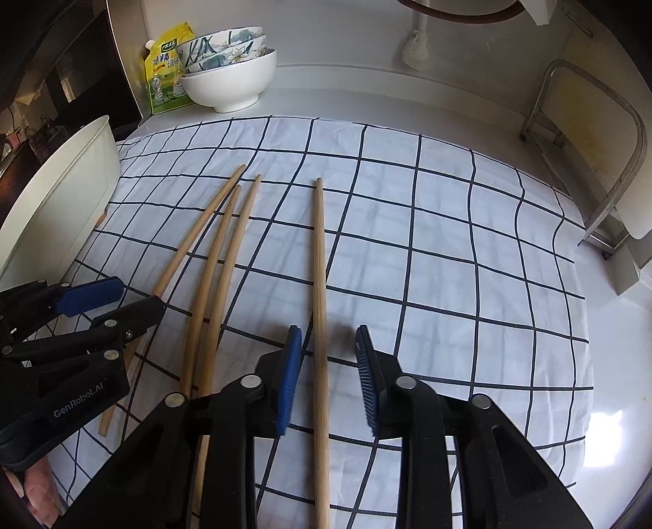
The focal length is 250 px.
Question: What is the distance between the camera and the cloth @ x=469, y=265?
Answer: Somewhere near 14.7 cm.

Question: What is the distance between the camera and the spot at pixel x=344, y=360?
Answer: Somewhere near 12.2 cm.

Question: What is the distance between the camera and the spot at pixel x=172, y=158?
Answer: Somewhere near 21.3 cm.

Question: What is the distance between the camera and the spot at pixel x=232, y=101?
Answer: Somewhere near 24.9 cm.

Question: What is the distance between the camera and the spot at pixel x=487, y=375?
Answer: Somewhere near 11.2 cm.

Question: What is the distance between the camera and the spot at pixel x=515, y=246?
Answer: Somewhere near 15.5 cm.

